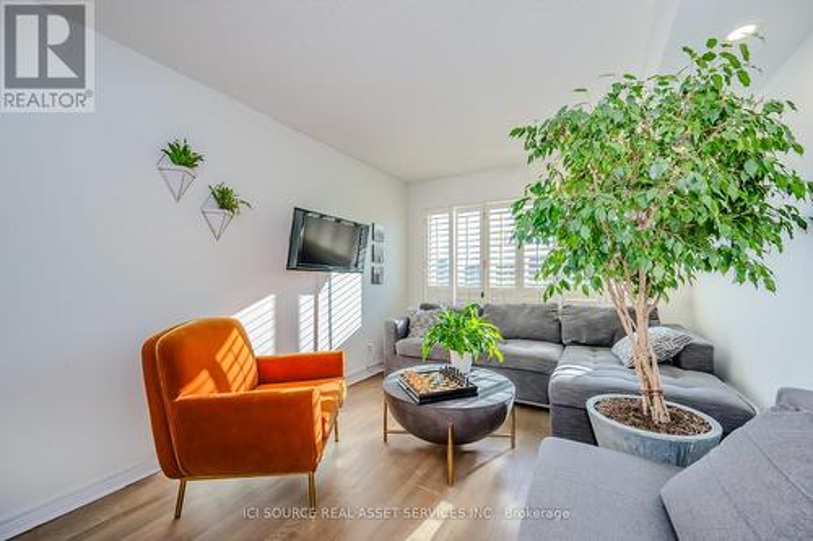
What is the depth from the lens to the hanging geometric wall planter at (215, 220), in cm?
240.8
